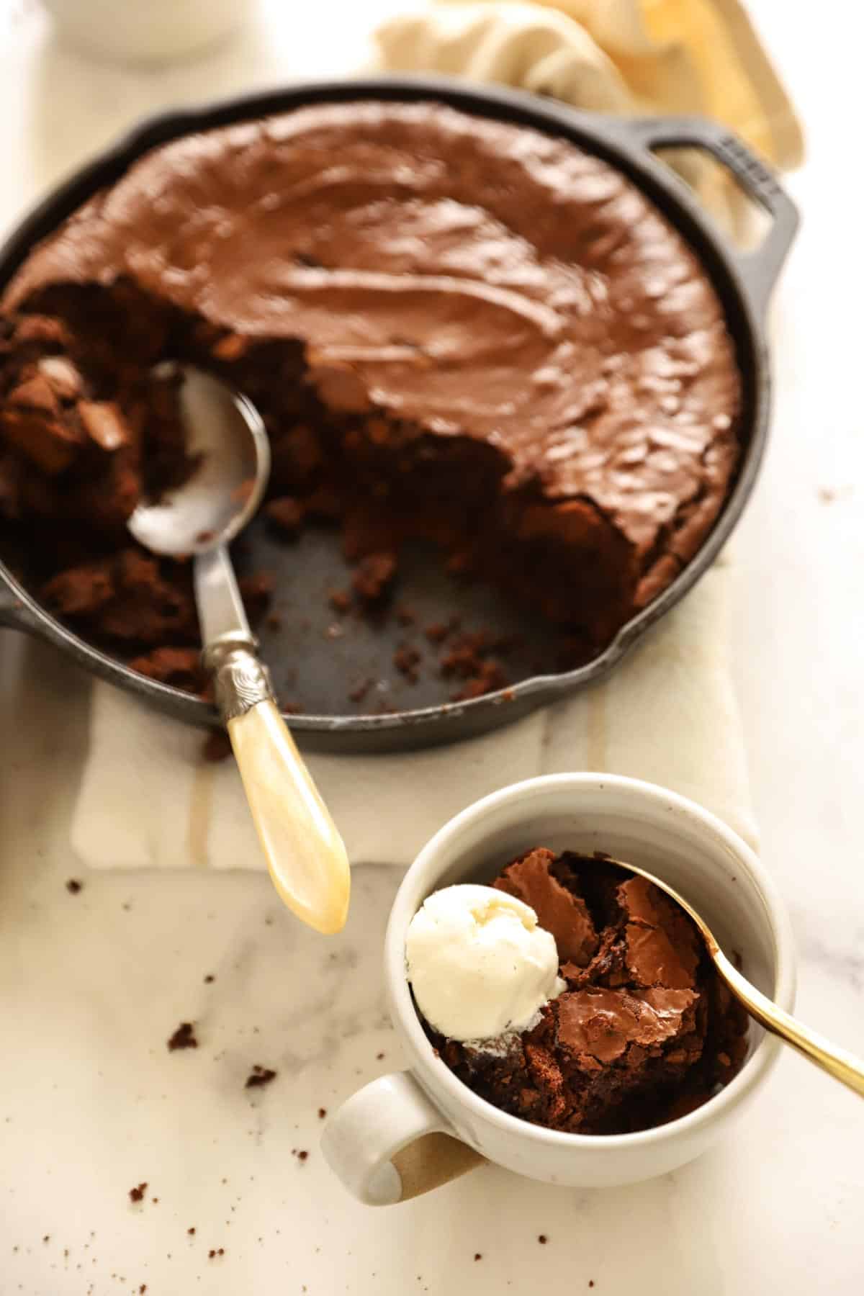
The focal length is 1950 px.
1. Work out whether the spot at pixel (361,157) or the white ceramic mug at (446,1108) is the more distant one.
The spot at pixel (361,157)
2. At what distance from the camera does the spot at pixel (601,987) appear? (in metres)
~0.484 m
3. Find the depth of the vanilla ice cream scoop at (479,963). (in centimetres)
~47.1 cm
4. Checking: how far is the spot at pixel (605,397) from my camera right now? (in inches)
~24.2 in
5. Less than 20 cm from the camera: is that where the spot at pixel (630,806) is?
Nope
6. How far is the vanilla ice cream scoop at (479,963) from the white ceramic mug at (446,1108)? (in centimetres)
~3.5 cm
